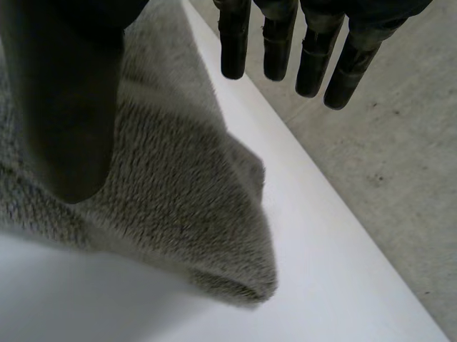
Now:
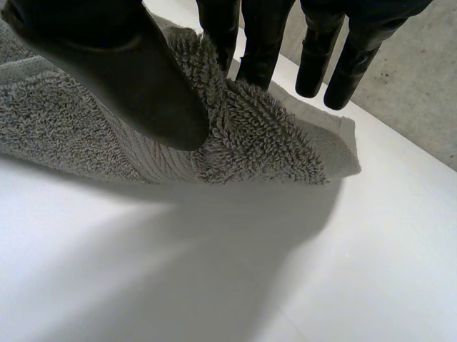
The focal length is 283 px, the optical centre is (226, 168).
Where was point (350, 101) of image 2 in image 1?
[334, 189]
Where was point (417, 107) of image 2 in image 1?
[403, 225]
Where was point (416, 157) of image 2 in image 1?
[390, 284]
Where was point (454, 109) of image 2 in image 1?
[442, 242]
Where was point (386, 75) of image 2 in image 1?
[380, 178]
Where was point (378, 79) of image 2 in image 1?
[371, 180]
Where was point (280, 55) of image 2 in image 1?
[277, 116]
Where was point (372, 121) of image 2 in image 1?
[352, 223]
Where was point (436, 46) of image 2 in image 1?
[440, 168]
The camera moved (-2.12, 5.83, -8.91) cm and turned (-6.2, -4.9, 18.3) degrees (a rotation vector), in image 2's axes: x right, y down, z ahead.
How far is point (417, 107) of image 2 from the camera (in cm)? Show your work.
Match in image 1: (403, 225)
Lens distortion: small
With the camera's turn undone = (403, 225) rotated by (6.2, 4.9, -18.3) degrees = (442, 131)
Shift in x = 442 − 417 = 25 px
Pixels from centre = 442 − 226 = 216 px
Depth = (focal length × move right − pixels from centre × move ahead) / shift = (283 × (-2.12) − 216 × (-8.91)) / 25 = (-599.96 − (-1924.56)) / 25 = 1324.6 / 25 = 53.0 cm
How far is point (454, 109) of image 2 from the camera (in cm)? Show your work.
Match in image 1: (442, 242)
Lens distortion: small
With the camera's turn undone = (442, 242) rotated by (6.2, 4.9, -18.3) degrees = (489, 135)
Shift in x = 489 − 454 = 35 px
Pixels from centre = 489 − 226 = 263 px
Depth = (focal length × move right − pixels from centre × move ahead) / shift = (283 × (-2.12) − 263 × (-8.91)) / 35 = (-599.96 − (-2343.33)) / 35 = 1743.37 / 35 = 49.8 cm
